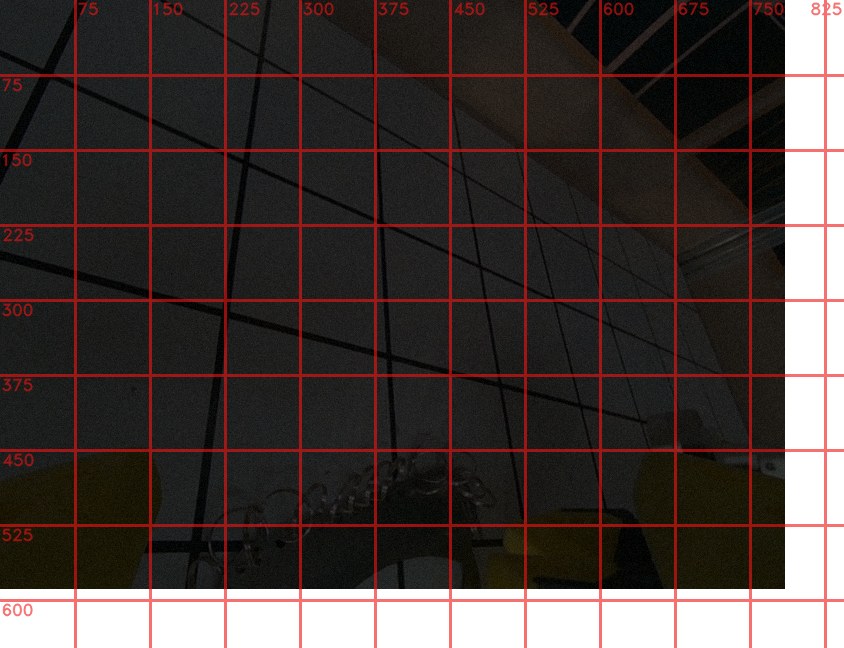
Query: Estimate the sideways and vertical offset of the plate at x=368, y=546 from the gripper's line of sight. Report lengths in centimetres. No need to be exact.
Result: 1 cm left and 13 cm down.
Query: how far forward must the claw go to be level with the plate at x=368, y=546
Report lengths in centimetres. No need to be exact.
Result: About 8 cm.
